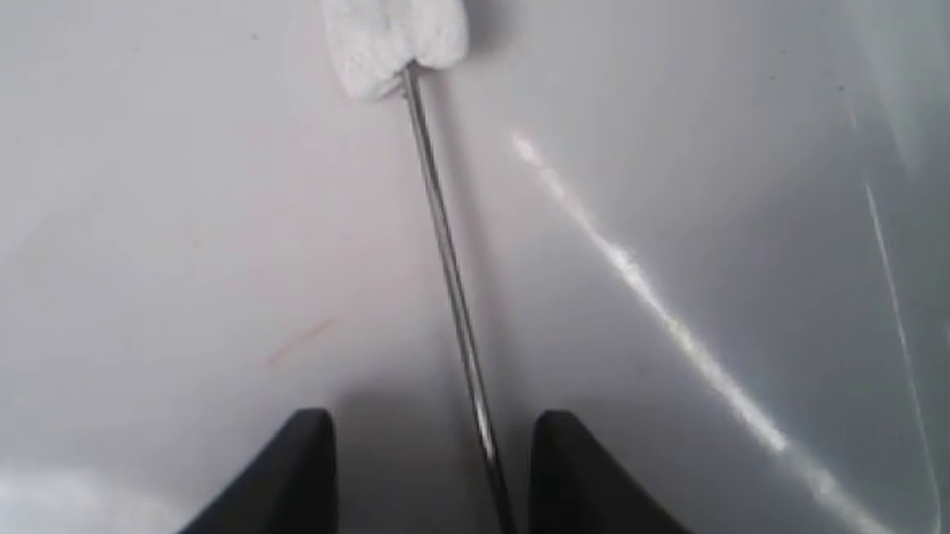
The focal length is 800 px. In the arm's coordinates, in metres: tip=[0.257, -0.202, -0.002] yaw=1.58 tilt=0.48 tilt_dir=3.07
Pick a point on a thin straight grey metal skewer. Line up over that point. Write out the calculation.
Thin straight grey metal skewer: pixel (458, 301)
Going straight down, the gripper lands at: (435, 460)
Gap right in the picture ≈ 0.003 m
Gap up in the picture ≈ 0.025 m
Picture right, in the arm's axes = (cos(yaw), sin(yaw)) = (cos(1.58), sin(1.58)) = (-0.009, 1.000)
Picture up, in the arm's axes = (-sin(yaw), cos(yaw)) = (-1.000, -0.009)
Move = gap right × picture right + gap up × picture up = 0.003 × (-0.009, 1.000) + 0.025 × (-1.000, -0.009) = (-0.025, 0.003) m
Target = tip + move = (0.257, -0.202) + (-0.025, 0.003) = (0.232, -0.199) m
Distance to move = √((-0.025)² + 0.003²) = 0.025 m
Lined up already (within 0.02 m)? 0.025 ≥ 0.02, so no
